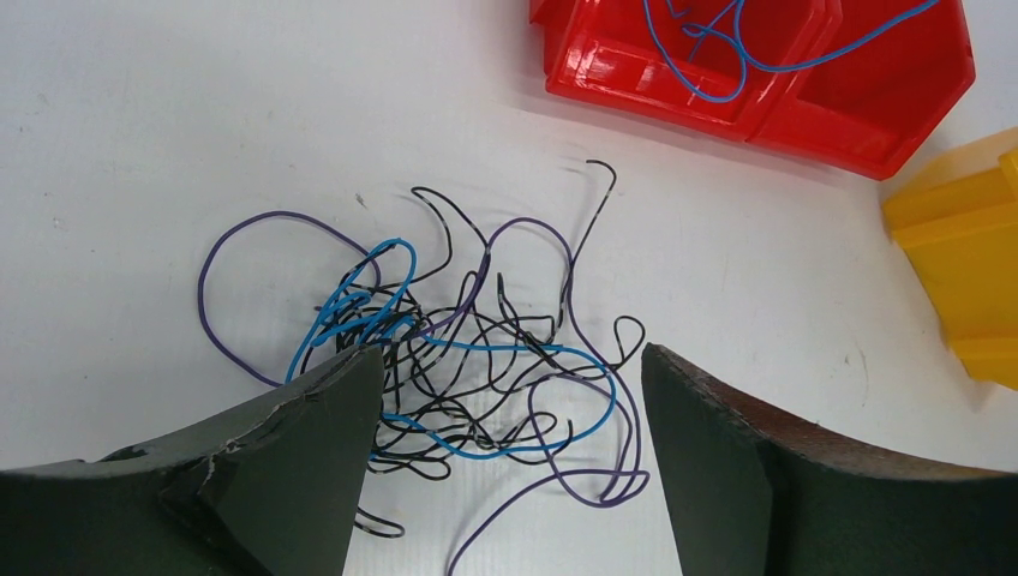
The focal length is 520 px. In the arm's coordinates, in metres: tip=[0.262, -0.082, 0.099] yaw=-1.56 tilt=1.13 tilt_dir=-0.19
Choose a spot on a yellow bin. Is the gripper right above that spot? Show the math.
Yellow bin: pixel (952, 210)
Going straight down, the gripper lands at: (438, 373)
Gap right in the image ≈ 0.316 m
Gap up in the image ≈ 0.108 m
Image right, in the arm's axes = (cos(yaw), sin(yaw)) = (cos(-1.56), sin(-1.56)) = (0.011, -1.000)
Image up, in the arm's axes = (-sin(yaw), cos(yaw)) = (1.000, 0.011)
Move = gap right × image right + gap up × image up = 0.316 × (0.011, -1.000) + 0.108 × (1.000, 0.011) = (0.111, -0.315) m
Goal = tip + move = (0.262, -0.082) + (0.111, -0.315) = (0.373, -0.397) m
Length of the move = √(0.111² + (-0.315)²) = 0.334 m
Lined up (within 0.02 m)? 0.334 ≥ 0.02, so no
